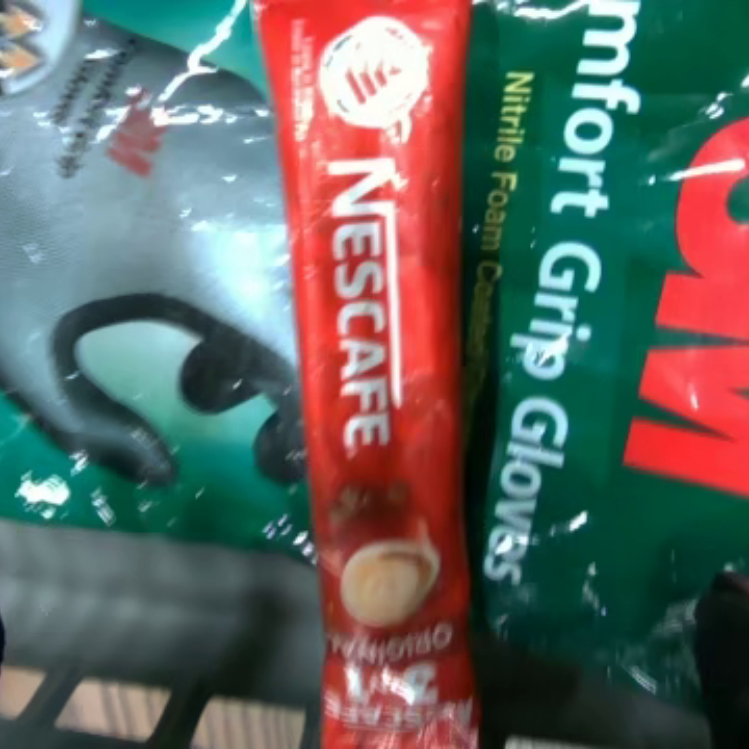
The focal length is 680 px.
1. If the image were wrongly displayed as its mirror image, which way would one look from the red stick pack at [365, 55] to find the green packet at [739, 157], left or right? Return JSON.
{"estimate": "left"}
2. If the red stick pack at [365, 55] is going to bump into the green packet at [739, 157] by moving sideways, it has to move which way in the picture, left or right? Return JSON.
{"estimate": "right"}
